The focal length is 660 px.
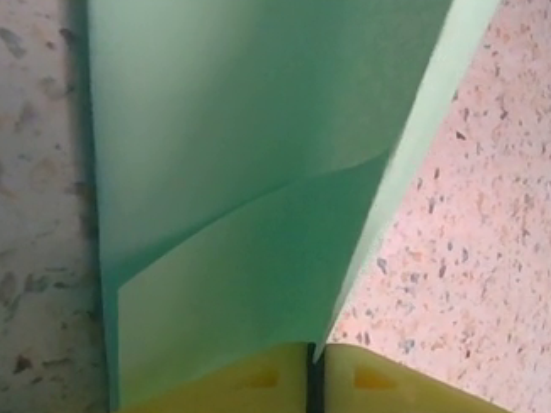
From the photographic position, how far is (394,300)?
0.452 feet

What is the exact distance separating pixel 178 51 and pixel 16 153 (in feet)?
0.079

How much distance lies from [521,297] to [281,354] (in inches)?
4.52

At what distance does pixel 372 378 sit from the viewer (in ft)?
0.267

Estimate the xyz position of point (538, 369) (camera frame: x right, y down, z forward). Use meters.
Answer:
(0.078, 0.048, 0.196)

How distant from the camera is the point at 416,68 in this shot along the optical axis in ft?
0.301

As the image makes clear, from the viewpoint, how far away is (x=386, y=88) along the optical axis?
93mm

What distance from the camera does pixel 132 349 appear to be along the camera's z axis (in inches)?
3.64

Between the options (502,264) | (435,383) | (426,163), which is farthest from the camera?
(502,264)

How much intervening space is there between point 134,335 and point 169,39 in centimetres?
4.0

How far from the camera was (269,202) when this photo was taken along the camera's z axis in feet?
0.320

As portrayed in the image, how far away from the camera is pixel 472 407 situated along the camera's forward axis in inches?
2.87

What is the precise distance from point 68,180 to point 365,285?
6.7 cm

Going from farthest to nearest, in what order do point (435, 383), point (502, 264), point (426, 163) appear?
point (502, 264) > point (426, 163) > point (435, 383)

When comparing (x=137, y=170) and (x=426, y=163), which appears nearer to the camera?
(x=137, y=170)

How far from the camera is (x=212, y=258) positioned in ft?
0.312

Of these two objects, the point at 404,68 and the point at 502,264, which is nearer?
the point at 404,68

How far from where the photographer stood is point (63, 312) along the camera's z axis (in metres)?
0.086

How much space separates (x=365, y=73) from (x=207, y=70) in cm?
2.3

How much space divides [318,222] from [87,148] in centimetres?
3.5

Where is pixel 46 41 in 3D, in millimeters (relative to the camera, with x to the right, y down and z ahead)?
(-27, -20, 78)

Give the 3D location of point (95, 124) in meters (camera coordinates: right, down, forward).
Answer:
(-0.023, -0.010, 0.084)

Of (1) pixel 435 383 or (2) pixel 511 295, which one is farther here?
(2) pixel 511 295
